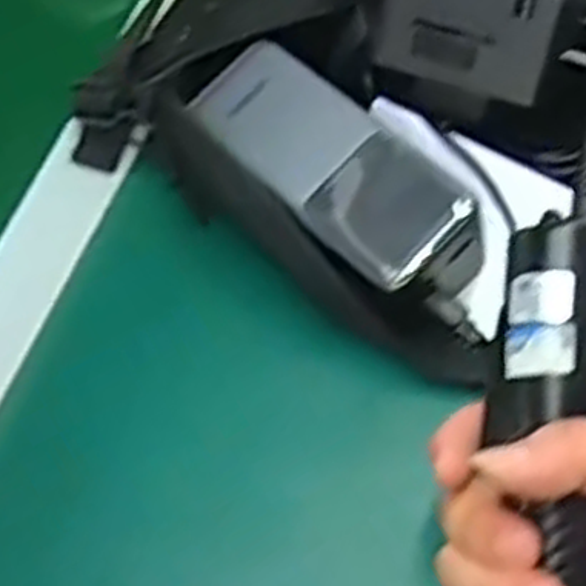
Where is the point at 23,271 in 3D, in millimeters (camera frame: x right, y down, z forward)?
(-119, -8, 491)

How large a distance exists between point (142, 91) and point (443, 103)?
0.135m

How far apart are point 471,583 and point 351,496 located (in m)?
0.091

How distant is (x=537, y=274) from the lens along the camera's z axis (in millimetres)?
362

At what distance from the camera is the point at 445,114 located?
49.2 centimetres

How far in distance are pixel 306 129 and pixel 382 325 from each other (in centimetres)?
8.8

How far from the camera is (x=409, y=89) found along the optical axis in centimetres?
49.4

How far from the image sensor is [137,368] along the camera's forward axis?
46.3 centimetres

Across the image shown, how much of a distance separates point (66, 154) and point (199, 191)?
0.076 meters

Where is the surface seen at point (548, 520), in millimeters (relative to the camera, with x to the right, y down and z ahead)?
(86, 76, 350)

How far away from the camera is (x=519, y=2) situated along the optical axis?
1.453 ft

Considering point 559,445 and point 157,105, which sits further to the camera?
point 157,105

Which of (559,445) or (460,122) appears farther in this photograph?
(460,122)

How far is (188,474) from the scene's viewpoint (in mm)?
438

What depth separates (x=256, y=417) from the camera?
448 mm

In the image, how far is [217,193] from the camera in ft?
1.590

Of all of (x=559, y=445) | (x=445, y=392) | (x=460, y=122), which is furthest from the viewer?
(x=460, y=122)

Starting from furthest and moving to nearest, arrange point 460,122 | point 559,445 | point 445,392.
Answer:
point 460,122 > point 445,392 > point 559,445

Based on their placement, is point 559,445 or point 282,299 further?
point 282,299

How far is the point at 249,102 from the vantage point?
1.551 feet

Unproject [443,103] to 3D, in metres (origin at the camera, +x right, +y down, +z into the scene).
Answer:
(0.068, -0.083, 0.491)

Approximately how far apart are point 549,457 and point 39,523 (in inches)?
8.27

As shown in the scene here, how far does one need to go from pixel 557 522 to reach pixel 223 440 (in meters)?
0.152
